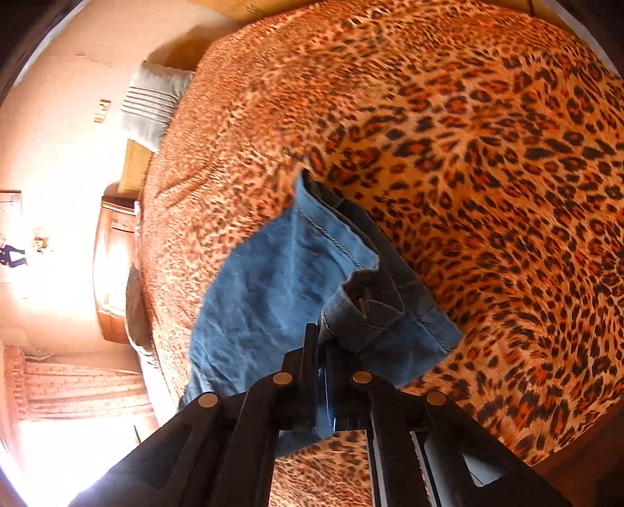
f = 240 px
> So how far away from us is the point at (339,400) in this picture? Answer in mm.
73 mm
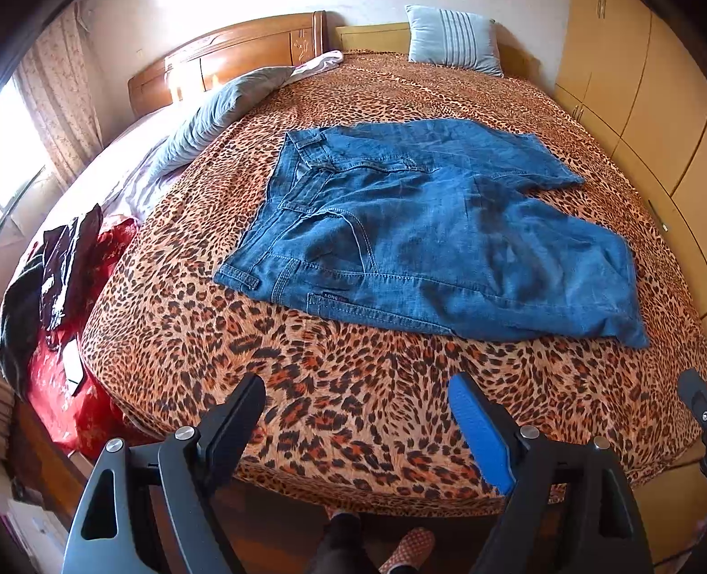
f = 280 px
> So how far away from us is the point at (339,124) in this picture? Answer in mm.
577 mm
